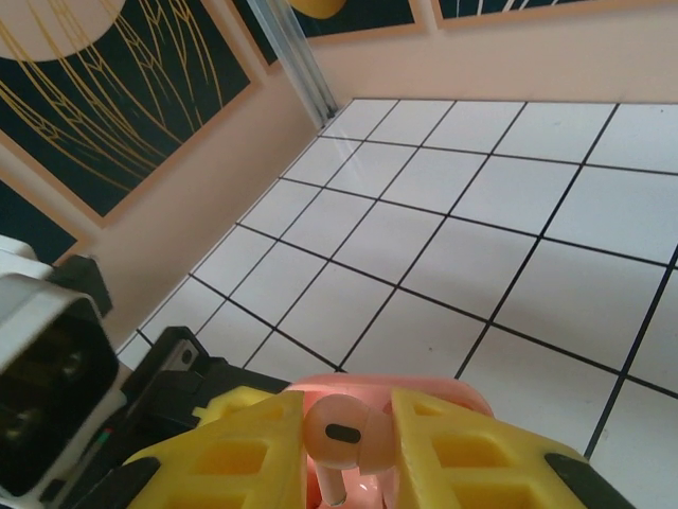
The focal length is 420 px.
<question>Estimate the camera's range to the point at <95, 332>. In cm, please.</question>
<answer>11.4cm</answer>
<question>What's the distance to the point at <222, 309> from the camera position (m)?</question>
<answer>0.514m</answer>
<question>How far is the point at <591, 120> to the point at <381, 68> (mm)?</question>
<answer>306mm</answer>
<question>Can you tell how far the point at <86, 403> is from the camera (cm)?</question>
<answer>11.6cm</answer>
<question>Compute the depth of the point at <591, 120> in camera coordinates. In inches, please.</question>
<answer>17.7in</answer>
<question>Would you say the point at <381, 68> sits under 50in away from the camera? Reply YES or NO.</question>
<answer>YES</answer>
